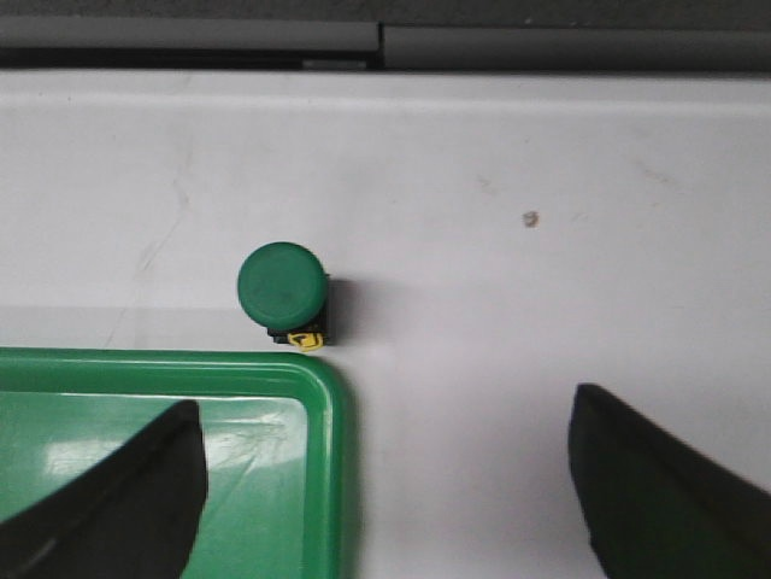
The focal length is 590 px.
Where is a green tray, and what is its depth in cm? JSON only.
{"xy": [74, 404], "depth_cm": 31.5}
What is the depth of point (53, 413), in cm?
31.4
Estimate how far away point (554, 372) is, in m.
0.317
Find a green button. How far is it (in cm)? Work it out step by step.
Pixel: (282, 278)
Edges: (237, 286), (325, 286)
Size in the image = 325 − 237 = 88 px
Actual size ≈ 3.7 cm
Distance = focal length × actual size / size in the image = 590 × 3.7 / 88 = 24.8 cm
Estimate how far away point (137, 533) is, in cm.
8.6
